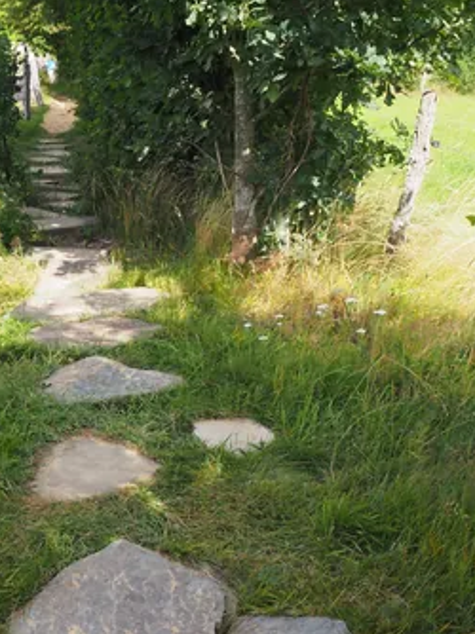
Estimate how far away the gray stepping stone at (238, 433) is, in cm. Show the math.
Edge pixels: (193, 435), (274, 435)
True span ≈ 37.4 cm
Span in the image = 274 − 193 = 81 px
Focal length ≈ 750 px
Depth = focal length × true span ÷ span in the image = 750 × 37.4 ÷ 81 = 346.3 cm
